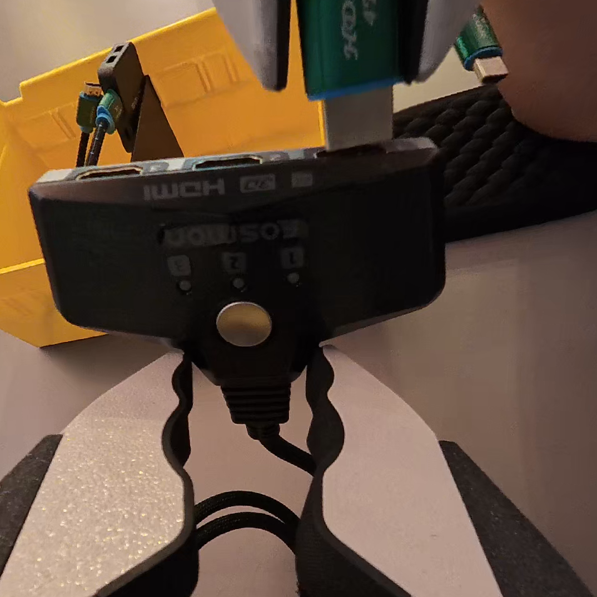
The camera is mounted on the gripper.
camera depth of the green HDMI plug near (349, 1): 0.09 metres
camera depth of the yellow bin near (0, 209): 0.38 metres
camera depth of pixel (0, 556): 0.06 metres
camera depth of the loose green plug near (479, 47): 0.18 metres
camera depth of the black HDMI switch near (242, 249): 0.11 metres
camera depth of pixel (333, 369): 0.11 metres
pixel (430, 187) z-depth: 0.11 metres
pixel (59, 353) distance from viewpoint: 0.36 metres
